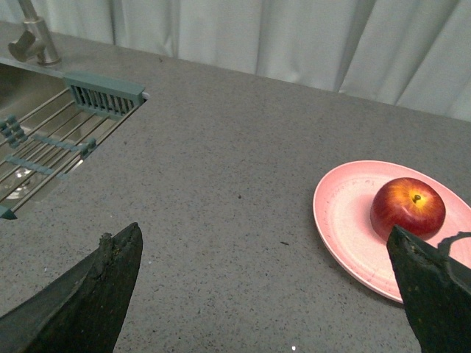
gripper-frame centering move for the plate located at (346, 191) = 16cm to the right, 16cm down
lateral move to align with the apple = 19cm to the right
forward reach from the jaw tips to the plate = 29cm
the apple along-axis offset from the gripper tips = 20cm
